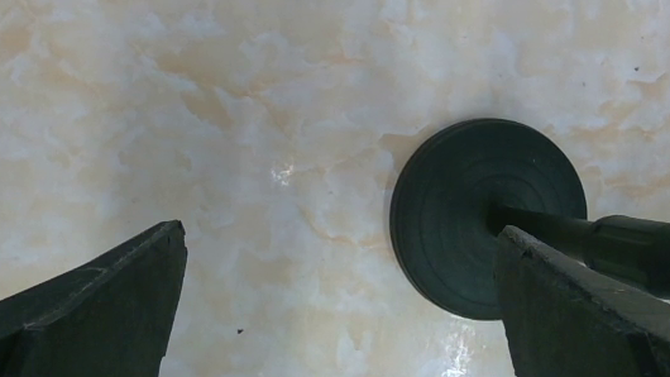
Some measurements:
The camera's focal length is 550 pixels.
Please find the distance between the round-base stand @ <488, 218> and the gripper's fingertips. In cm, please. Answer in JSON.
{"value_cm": 15.9}
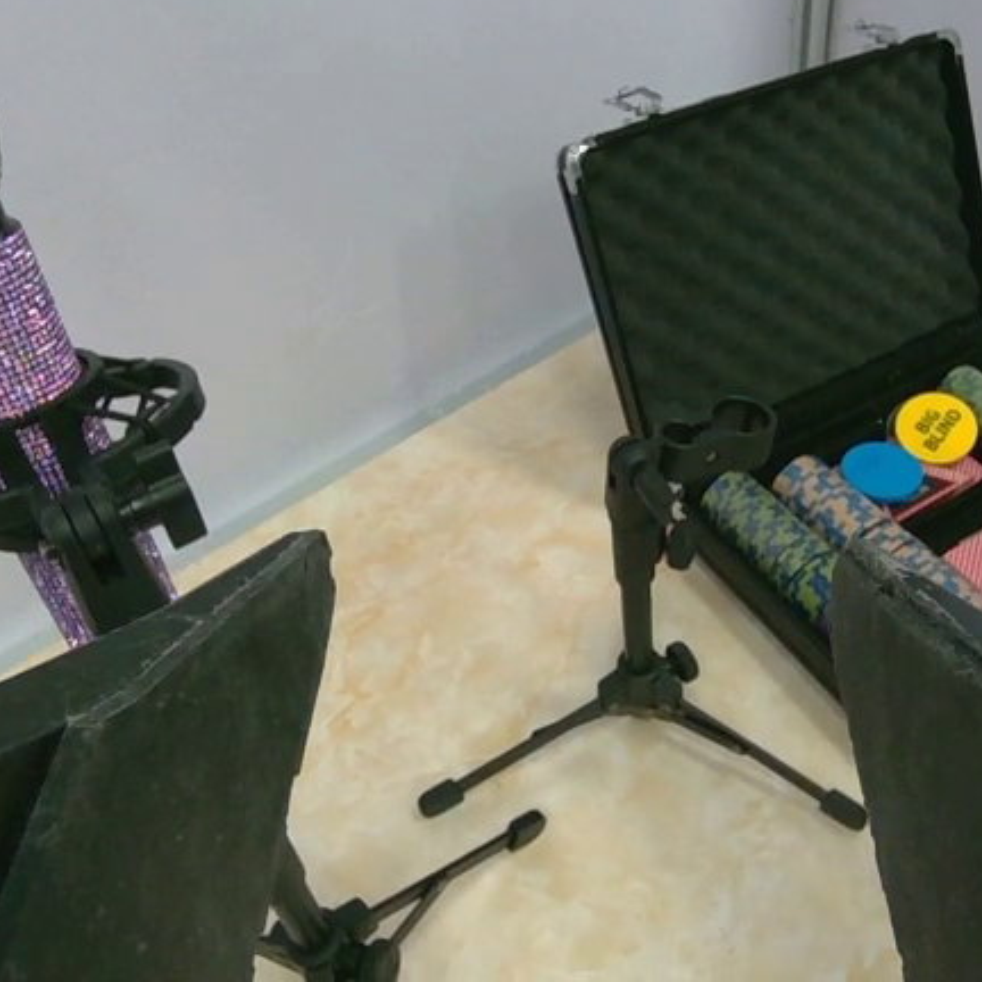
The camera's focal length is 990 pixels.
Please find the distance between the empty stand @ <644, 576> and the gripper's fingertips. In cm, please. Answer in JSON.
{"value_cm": 29.2}
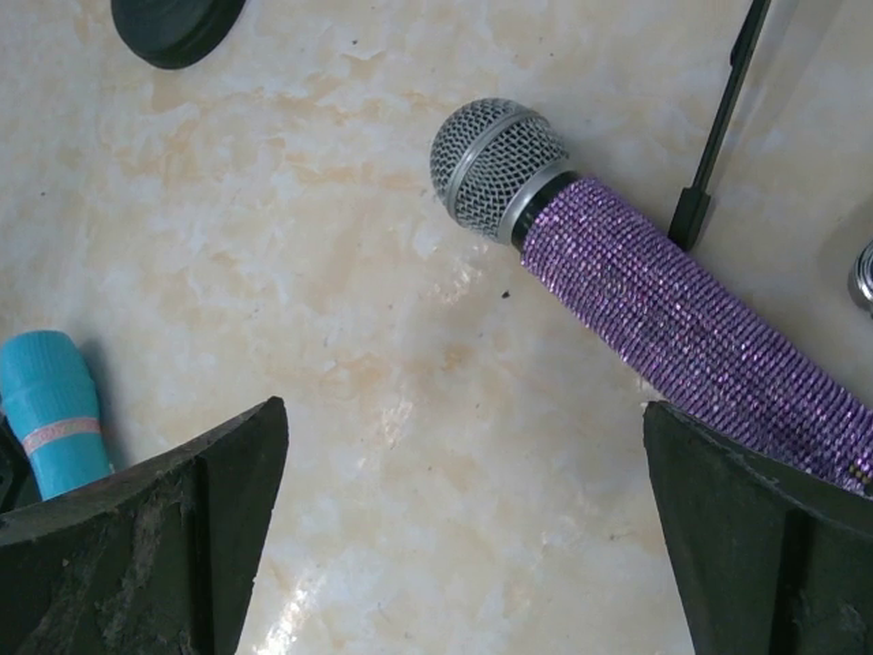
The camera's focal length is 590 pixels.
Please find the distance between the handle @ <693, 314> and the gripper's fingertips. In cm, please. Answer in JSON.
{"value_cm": 8.1}
